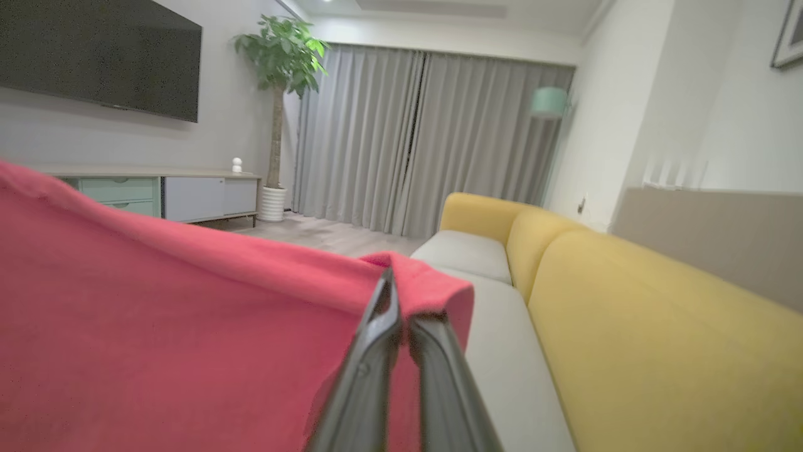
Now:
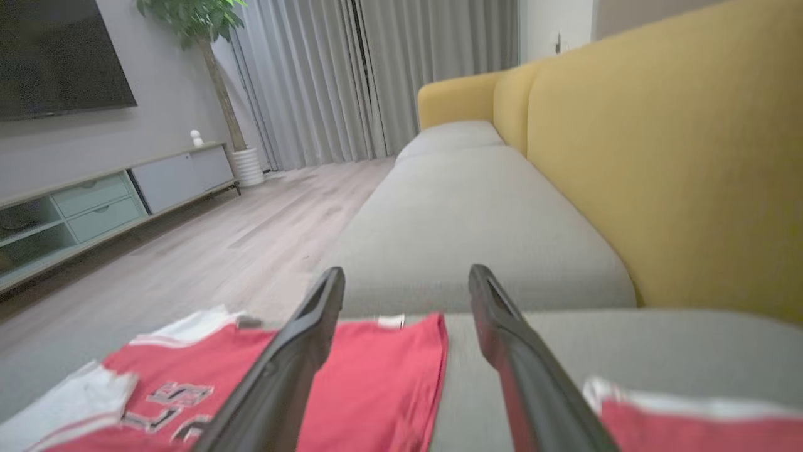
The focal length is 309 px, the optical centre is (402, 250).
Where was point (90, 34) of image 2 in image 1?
[184, 54]
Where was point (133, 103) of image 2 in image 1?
[194, 119]
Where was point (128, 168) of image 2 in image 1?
[163, 176]
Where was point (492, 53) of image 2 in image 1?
[521, 184]
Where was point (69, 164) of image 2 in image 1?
[112, 153]
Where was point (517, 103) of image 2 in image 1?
[532, 251]
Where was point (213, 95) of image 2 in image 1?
[268, 133]
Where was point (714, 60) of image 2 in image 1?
[709, 372]
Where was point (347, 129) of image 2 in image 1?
[374, 200]
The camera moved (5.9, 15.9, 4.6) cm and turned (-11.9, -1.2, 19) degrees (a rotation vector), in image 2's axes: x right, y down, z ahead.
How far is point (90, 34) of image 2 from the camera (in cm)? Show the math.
Same point in image 1: (184, 54)
Lens distortion: too large to triangulate
Estimated depth: about 186.7 cm
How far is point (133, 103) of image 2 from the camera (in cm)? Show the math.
Same point in image 1: (194, 119)
Lens distortion: too large to triangulate
Estimated depth: about 214.9 cm
